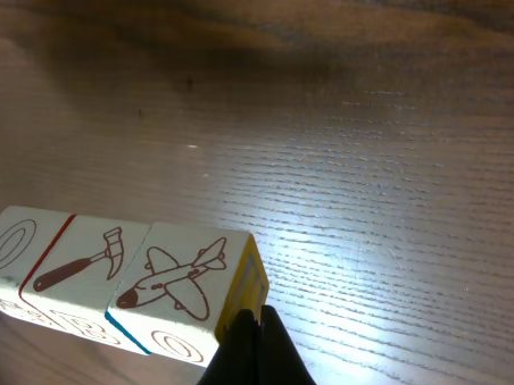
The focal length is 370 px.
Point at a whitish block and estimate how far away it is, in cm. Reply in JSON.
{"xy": [196, 278], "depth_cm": 9.8}
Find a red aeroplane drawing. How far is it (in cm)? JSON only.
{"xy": [171, 282], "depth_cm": 9.8}
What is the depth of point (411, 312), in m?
0.189
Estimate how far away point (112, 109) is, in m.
0.220
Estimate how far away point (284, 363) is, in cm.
6.4
